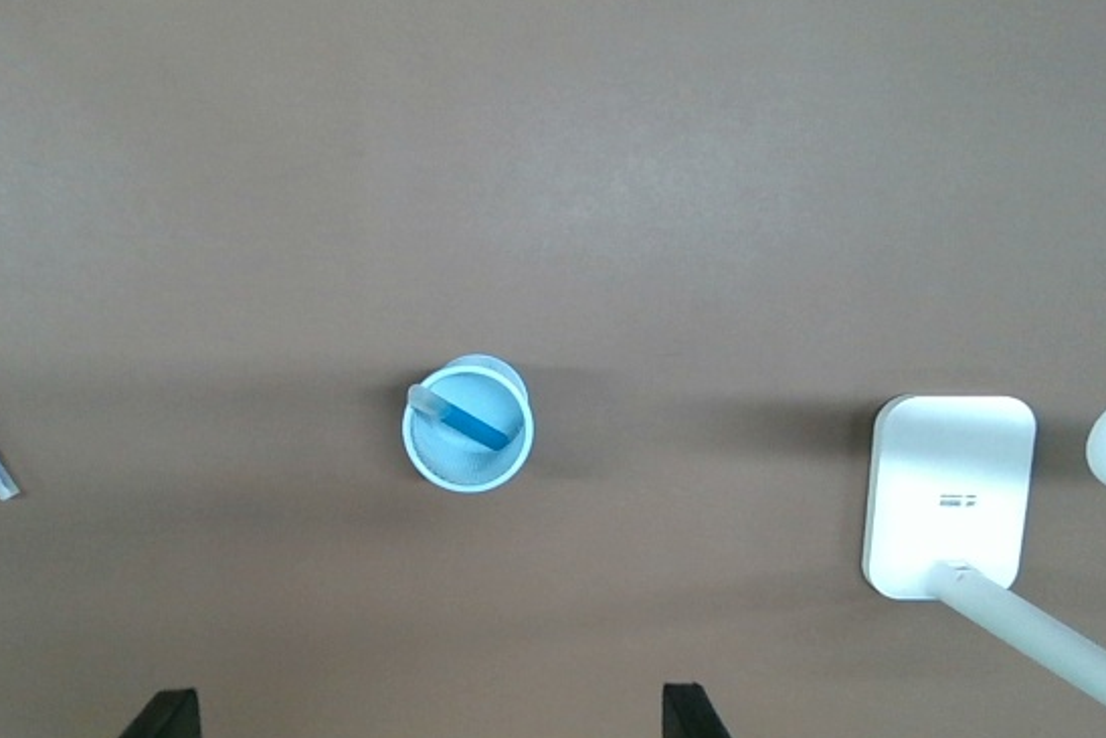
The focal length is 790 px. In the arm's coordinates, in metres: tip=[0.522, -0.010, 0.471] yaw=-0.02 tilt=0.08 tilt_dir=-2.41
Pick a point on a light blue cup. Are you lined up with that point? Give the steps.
Light blue cup: pixel (435, 459)
Going straight down, the gripper lands at: (499, 388)
Offset right in the picture ≈ -0.046 m
Offset up in the picture ≈ -0.046 m
Picture right, in the arm's axes = (cos(yaw), sin(yaw)) = (cos(-0.02), sin(-0.02)) = (1.000, -0.020)
Picture up, in the arm's axes = (-sin(yaw), cos(yaw)) = (0.020, 1.000)
Move = offset right × picture right + offset up × picture up = -0.046 × (1.000, -0.020) + (-0.046) × (0.020, 1.000) = (-0.047, -0.045) m
Goal = tip + move = (0.522, -0.010) + (-0.047, -0.045) = (0.475, -0.055) m
Distance to move = √((-0.047)² + (-0.045)²) = 0.065 m
Lined up (within 0.02 m)? 0.065 ≥ 0.02, so no
